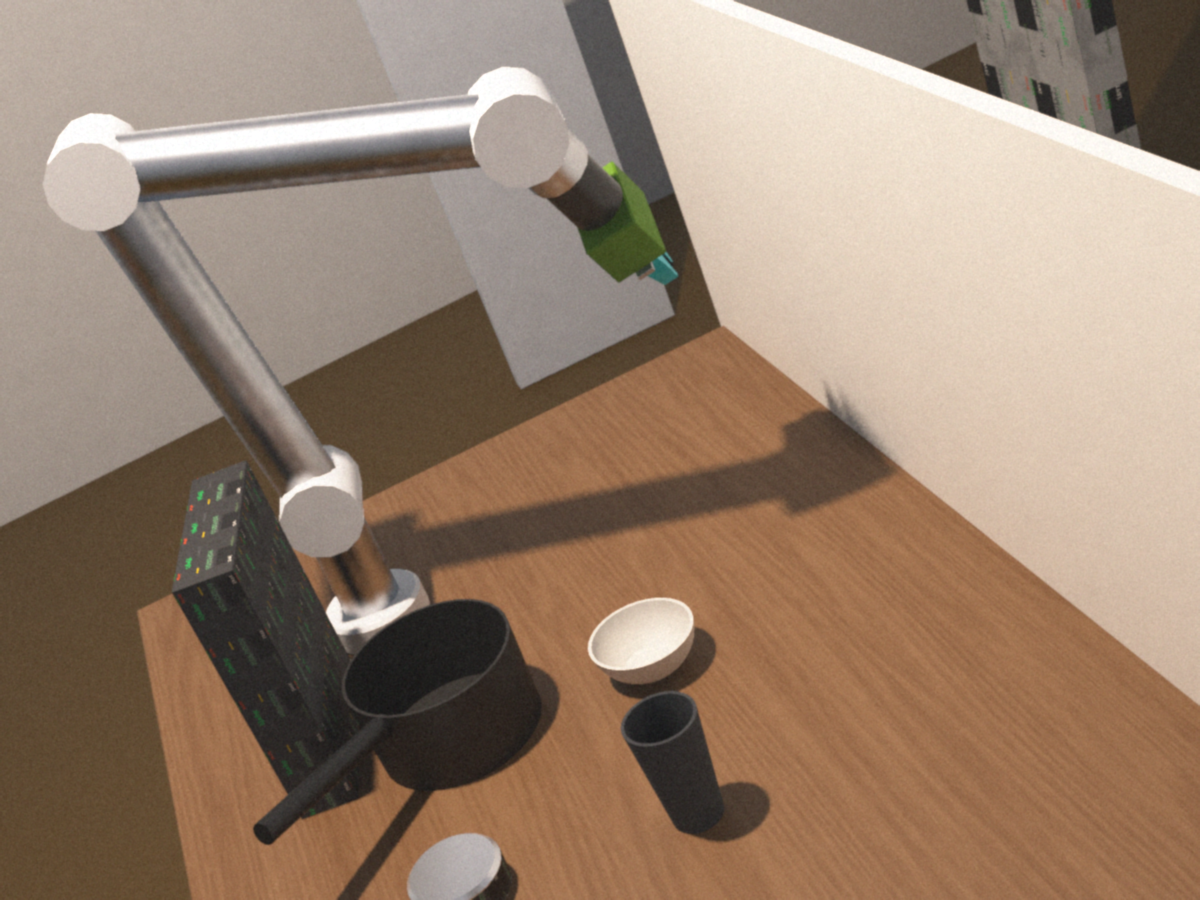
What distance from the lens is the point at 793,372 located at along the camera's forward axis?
1989 millimetres

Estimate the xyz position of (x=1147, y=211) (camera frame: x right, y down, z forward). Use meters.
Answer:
(0.346, -0.151, 1.070)

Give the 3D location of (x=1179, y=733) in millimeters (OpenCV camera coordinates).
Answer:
(454, 222, 1327)

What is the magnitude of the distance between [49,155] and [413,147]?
253.4 centimetres

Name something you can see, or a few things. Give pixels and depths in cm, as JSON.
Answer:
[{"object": "cup", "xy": [675, 759], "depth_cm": 136.5}, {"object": "bowl", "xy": [643, 640], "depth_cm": 165.5}]

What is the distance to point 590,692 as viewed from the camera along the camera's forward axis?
162.7 cm

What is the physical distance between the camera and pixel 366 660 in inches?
65.08

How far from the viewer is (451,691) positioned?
1699 millimetres

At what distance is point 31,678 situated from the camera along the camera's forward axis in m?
3.36

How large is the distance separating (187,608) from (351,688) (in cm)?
20.2

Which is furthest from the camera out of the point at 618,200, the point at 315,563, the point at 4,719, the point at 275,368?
the point at 275,368

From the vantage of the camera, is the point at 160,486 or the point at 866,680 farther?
the point at 160,486

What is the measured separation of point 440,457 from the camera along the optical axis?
3567mm

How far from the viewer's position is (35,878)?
2785 millimetres

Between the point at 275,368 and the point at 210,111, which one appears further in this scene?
the point at 275,368

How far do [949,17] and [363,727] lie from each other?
3.48m

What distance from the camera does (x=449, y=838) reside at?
1460 millimetres

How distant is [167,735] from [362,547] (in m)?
0.30
